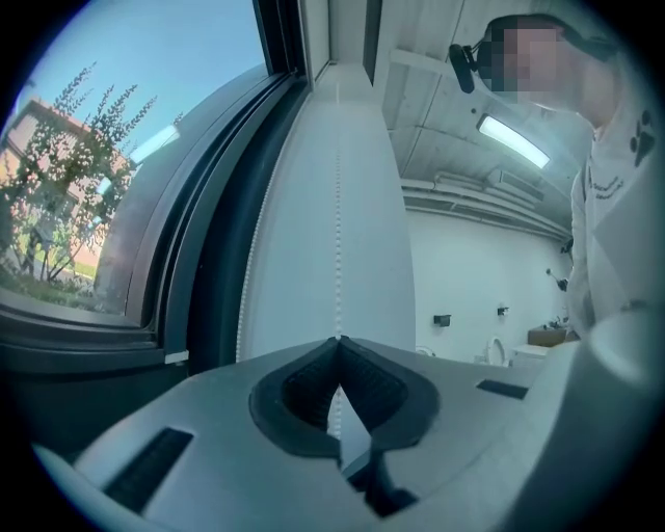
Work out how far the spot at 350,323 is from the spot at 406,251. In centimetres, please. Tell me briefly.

Around 11.8 centimetres, point to point.

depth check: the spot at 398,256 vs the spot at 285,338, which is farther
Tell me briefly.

The spot at 398,256 is further away.

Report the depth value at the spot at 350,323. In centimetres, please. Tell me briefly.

About 17.1 centimetres.

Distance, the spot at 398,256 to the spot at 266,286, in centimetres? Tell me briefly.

Roughly 17.6 centimetres.

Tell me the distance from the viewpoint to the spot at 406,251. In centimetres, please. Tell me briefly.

Estimated at 19.9 centimetres.

